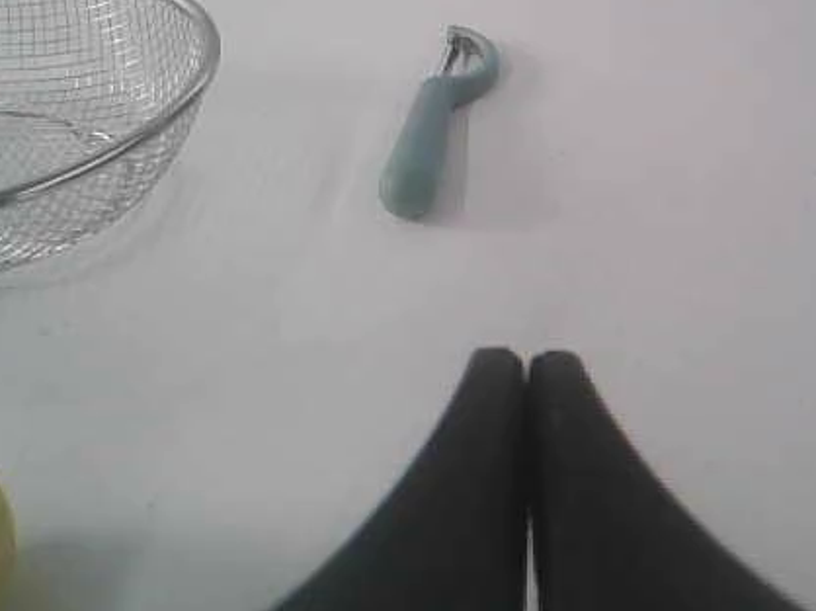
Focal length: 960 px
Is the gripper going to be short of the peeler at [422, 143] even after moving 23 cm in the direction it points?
yes
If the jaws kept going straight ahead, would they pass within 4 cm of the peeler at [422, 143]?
no
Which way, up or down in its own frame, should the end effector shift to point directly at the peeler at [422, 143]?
down
